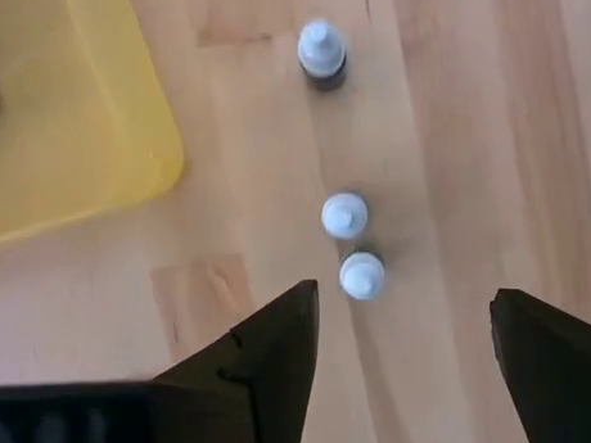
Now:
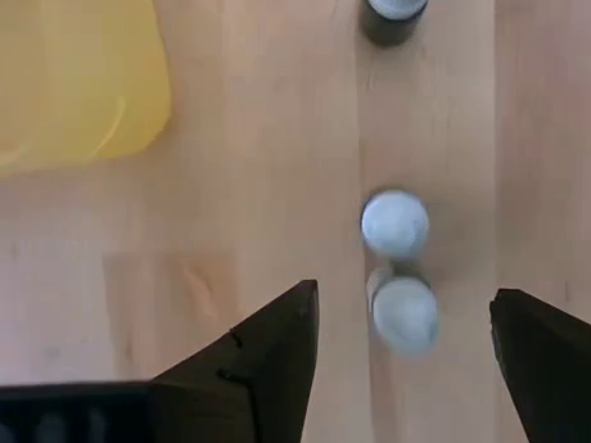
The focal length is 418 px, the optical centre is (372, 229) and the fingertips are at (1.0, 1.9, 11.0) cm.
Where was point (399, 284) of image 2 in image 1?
[355, 256]
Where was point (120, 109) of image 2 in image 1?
[158, 164]
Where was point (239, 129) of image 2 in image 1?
[233, 165]
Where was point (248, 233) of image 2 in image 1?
[250, 239]
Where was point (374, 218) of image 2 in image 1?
[330, 215]
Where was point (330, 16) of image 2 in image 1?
[286, 76]
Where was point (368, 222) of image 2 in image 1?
[326, 218]
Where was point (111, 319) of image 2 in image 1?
[161, 316]
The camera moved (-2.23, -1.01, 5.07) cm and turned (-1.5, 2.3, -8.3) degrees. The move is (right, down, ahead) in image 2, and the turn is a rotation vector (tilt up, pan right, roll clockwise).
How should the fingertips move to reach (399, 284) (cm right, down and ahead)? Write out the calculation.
Same point in image 1: (355, 256)
Lens distortion: small
With the camera's turn undone = (355, 256) rotated by (1.5, -2.3, 8.3) degrees = (335, 241)
Parallax in x = 335 − 399 = -64 px
Pixels from centre = 335 − 372 = -37 px
Depth = (focal length × move right − pixels from centre × move ahead) / parallax = (418 × (-2.23) − (-37) × 5.07) / (-64) = (-932.14 − (-187.59)) / (-64) = -744.55 / (-64) = 11.6 cm
Right of the camera = (x − centre x) × depth / focal length = (399 − 372) × 11.6 / 418 = 0.7 cm
Down from the camera = (y − centre y) × depth / focal length = (284 − 229) × 11.6 / 418 = 1.5 cm
Offset = (right, down, depth) − fingertips = (0.7, 1.5, 11.6) − (1.0, 1.9, 11.0) = (-0.3, -0.4, 0.6) cm
Would the fingertips close on that exact spot? maybe
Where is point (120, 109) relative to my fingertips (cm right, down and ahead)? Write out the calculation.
Same point in image 1: (158, 164)
Lens distortion: small, but the parallax is too slight for a reliable depth
Estimated depth ≈ 9.1 cm
Right of the camera = (x − centre x) × depth / focal length = (120 − 372) × 9.1 / 418 = -5.5 cm
Down from the camera = (y − centre y) × depth / focal length = (109 − 229) × 9.1 / 418 = -2.6 cm
Offset = (right, down, depth) − fingertips = (-5.5, -2.6, 9.1) − (1.0, 1.9, 11.0) = (-6.5, -4.5, -1.9) cm
Would the fingertips close on that exact spot? no
